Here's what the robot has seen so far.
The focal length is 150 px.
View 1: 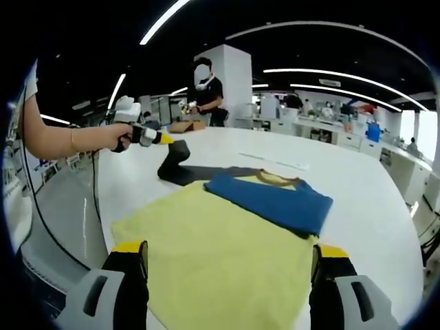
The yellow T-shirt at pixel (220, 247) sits 8.3 inches from the camera.
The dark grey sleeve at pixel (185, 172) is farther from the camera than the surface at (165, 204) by 6.1 inches.
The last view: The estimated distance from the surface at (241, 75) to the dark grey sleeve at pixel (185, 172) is 134.9 inches.
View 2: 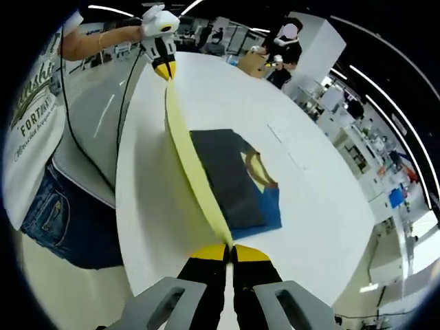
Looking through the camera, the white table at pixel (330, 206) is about 16.6 inches away.
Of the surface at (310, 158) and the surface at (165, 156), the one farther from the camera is the surface at (310, 158).
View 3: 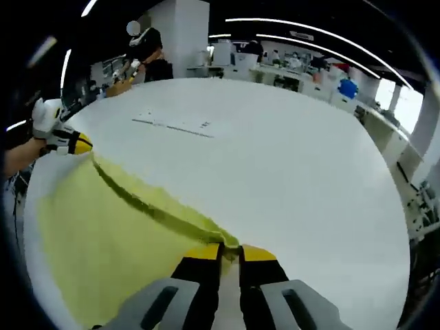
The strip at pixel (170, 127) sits 10.7 inches from the camera.
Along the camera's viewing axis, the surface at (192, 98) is 16.4 inches out.
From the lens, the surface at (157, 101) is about 16.7 inches away.
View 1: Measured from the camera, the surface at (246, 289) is 5.7 inches away.
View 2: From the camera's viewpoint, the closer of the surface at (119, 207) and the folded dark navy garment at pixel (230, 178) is the surface at (119, 207).
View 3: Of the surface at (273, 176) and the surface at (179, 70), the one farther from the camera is the surface at (179, 70).
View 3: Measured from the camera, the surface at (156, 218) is 5.4 inches away.
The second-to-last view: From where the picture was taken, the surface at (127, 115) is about 15.1 inches away.
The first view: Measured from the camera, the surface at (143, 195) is 14.0 inches away.
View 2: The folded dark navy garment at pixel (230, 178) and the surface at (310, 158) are 16.1 inches apart.
